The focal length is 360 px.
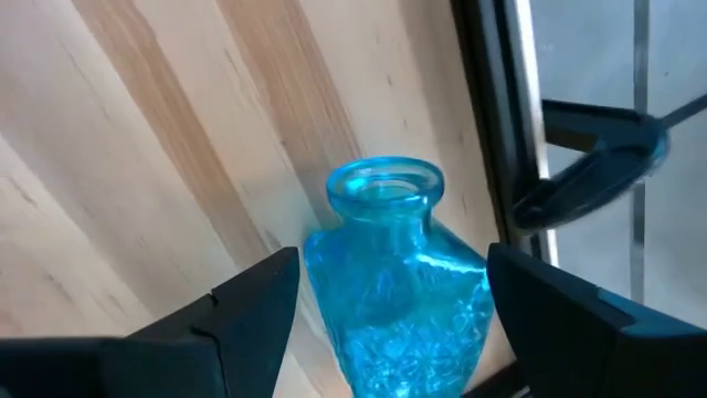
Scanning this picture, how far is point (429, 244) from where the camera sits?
0.12 meters

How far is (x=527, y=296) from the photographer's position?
3.26 inches

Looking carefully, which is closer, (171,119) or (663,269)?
(171,119)

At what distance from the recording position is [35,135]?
128mm

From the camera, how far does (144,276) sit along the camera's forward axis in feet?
0.51

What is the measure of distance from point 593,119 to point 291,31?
0.19 metres

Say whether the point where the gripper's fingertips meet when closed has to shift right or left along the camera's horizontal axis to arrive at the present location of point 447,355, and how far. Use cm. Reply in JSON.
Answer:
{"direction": "right", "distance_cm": 2.1}

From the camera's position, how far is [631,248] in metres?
1.79

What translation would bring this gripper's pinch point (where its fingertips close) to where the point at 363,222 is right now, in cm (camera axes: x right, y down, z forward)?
(-1.0, -1.1, 1.6)

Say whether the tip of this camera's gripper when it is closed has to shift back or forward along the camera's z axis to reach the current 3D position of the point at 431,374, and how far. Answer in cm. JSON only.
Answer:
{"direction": "forward", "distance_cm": 2.1}

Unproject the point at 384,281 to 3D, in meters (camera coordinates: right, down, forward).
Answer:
(0.008, 0.028, 0.121)

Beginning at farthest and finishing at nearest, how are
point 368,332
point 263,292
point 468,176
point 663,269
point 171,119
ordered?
1. point 663,269
2. point 468,176
3. point 171,119
4. point 368,332
5. point 263,292

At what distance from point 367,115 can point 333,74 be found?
0.03 metres

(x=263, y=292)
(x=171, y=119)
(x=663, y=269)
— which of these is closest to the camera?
(x=263, y=292)

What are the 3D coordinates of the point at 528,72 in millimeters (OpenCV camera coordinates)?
(84, -64, 178)

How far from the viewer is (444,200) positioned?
0.20 metres

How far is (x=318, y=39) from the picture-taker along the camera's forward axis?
5.93 inches

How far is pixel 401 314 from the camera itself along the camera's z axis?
0.12 meters

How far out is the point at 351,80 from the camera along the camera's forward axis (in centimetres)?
16.1

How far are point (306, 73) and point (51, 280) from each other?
135 millimetres

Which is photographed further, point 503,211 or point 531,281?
point 503,211

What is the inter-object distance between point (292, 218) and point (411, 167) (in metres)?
0.06

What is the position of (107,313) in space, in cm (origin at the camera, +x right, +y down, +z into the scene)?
(-11.2, 5.0, 15.6)

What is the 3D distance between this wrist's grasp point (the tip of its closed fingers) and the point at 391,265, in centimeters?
1.3

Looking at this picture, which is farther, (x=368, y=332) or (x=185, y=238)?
(x=185, y=238)

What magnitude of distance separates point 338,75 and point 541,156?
11.7 cm

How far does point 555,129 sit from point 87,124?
0.24 meters
